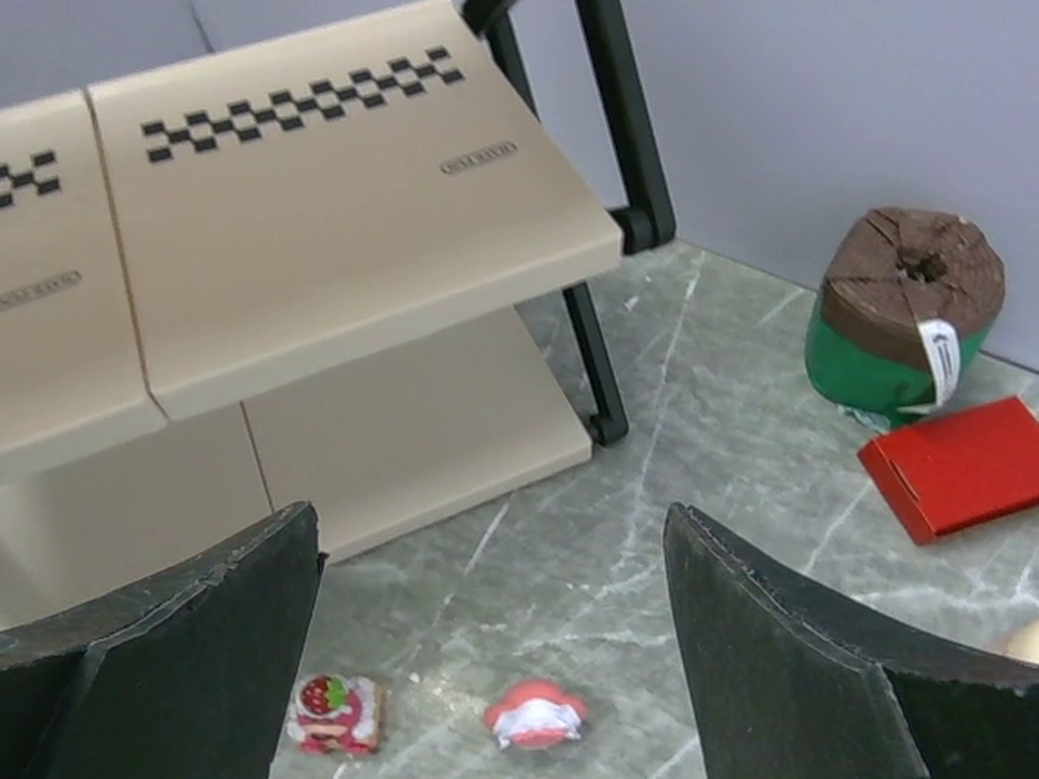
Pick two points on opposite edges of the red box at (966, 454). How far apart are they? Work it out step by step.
Actual size ≈ 8.5 cm
Opposite edges: (952, 412), (989, 520)
Apparent size = √((989 − 952)² + (520 − 412)²) = 114 px
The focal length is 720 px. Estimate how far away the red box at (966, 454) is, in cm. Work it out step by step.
Distance from the camera = focal length × actual size ÷ apparent size = 720 × 8.5 ÷ 114 = 53.7 cm
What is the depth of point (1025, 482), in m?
0.504
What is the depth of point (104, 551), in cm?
48.8
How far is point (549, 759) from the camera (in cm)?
44.1
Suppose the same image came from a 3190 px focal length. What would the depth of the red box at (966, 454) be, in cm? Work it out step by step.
Distance from the camera = focal length × actual size ÷ apparent size = 3190 × 8.5 ÷ 114 = 237.9 cm
